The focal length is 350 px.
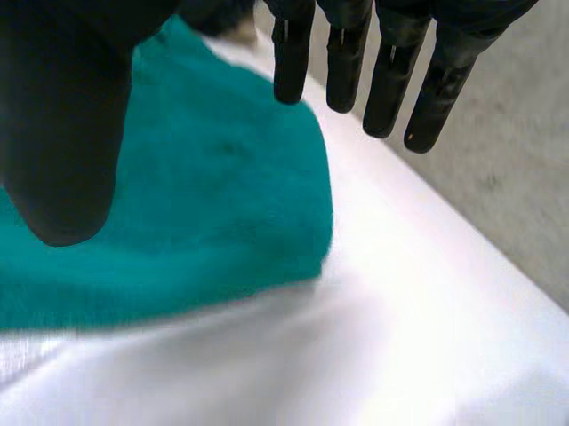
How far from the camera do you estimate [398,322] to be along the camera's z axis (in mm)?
299

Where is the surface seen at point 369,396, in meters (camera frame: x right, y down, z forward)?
(0.058, 0.123, 0.229)

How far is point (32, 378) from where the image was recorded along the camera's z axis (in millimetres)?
152

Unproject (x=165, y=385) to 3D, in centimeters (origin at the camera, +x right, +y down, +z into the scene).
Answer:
(-5.8, 8.9, 17.6)

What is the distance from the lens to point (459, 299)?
37.8 cm

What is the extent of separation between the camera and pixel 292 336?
235 mm

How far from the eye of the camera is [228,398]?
0.186 meters

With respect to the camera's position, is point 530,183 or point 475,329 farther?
point 530,183

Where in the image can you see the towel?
(179,204)

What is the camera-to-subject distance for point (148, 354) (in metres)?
0.183

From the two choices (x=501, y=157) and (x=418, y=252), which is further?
(x=501, y=157)

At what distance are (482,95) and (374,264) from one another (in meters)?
0.409

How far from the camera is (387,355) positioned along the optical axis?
0.264 metres

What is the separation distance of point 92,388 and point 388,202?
410mm

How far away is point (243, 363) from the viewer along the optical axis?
8.04 inches

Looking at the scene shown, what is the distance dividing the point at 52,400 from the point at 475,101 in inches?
25.98

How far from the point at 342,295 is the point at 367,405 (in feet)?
0.286

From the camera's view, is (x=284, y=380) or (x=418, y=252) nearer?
(x=284, y=380)
